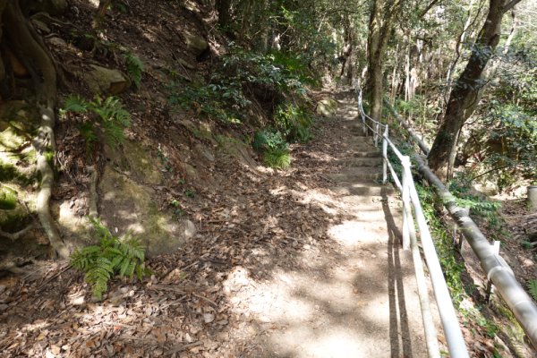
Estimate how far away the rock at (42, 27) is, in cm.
488.7
